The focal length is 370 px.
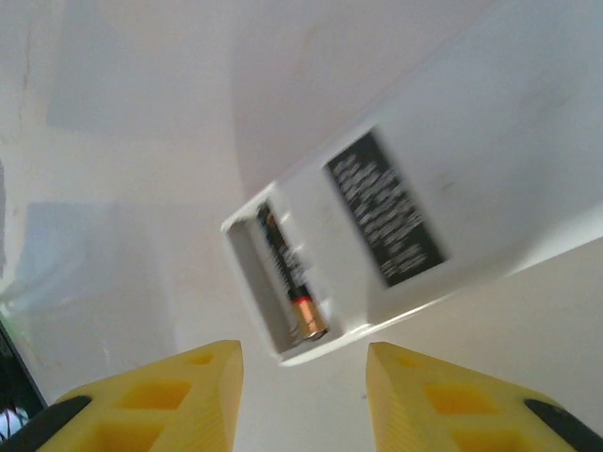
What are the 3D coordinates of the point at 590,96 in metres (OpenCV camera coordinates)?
(0.053, -0.024, 0.067)

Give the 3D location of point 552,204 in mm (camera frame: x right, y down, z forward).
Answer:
(49, -4, 71)

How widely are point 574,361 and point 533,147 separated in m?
0.052

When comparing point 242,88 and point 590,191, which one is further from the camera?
point 242,88

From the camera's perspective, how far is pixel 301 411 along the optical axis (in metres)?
0.132

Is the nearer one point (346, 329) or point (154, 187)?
point (346, 329)

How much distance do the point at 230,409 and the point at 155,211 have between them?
0.118 metres

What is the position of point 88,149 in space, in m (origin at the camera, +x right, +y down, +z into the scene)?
(-0.121, -0.044, 0.210)

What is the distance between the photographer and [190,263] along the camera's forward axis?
0.534 ft

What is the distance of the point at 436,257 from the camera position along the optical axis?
8.4cm

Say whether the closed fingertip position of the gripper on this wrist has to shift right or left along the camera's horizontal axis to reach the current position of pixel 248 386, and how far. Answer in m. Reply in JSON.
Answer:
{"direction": "left", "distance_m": 0.022}

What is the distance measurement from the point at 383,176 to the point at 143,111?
0.447ft

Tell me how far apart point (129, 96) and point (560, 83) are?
18.0cm

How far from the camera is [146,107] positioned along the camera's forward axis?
6.90 inches

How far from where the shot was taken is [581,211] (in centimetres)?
6.9

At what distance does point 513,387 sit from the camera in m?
0.067

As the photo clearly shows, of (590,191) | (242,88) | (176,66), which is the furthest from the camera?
(176,66)

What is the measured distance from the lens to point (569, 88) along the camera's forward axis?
69mm

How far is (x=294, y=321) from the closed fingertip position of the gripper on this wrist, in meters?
0.022

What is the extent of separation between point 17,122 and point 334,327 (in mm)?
293

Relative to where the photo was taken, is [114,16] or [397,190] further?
[114,16]

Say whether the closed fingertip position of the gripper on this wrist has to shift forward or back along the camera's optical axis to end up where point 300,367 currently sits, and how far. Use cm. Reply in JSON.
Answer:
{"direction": "forward", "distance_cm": 3.7}

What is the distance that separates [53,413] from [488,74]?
0.102 meters

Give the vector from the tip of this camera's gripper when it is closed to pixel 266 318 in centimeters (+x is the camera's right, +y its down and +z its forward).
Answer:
(-1.2, -0.4, 2.3)

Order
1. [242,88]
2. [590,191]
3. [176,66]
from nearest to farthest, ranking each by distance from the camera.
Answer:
[590,191] < [242,88] < [176,66]

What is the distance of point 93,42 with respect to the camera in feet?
0.659

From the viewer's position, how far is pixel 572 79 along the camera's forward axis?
2.70 inches
